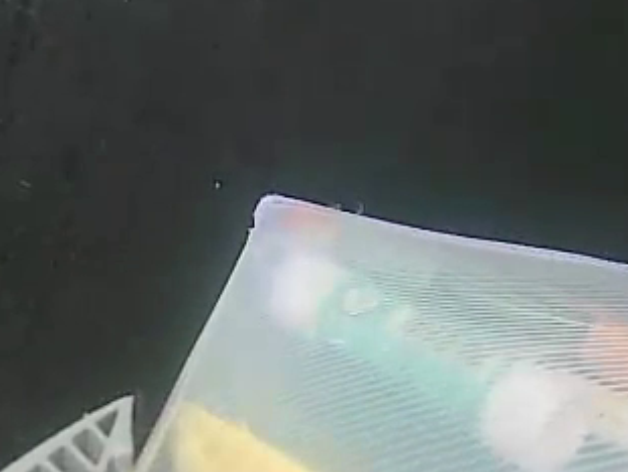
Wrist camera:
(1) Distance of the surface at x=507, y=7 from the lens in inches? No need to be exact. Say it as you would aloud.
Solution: ten inches
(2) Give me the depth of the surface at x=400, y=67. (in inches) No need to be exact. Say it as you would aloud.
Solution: ten inches
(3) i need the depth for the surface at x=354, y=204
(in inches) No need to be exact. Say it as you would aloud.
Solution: ten inches
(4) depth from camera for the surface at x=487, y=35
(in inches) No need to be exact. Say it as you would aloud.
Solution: ten inches
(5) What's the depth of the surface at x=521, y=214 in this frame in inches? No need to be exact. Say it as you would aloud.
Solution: ten inches
